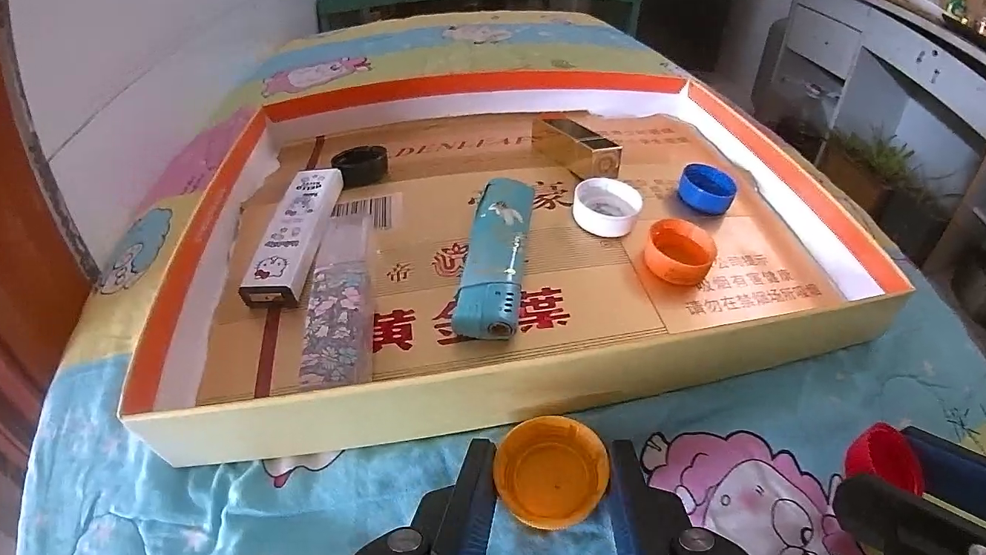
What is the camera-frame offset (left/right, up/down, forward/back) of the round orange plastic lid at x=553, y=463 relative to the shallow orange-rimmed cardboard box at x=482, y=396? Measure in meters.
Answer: 0.018 right, 0.018 down, 0.001 forward
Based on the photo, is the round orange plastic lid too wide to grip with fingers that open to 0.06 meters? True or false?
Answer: False
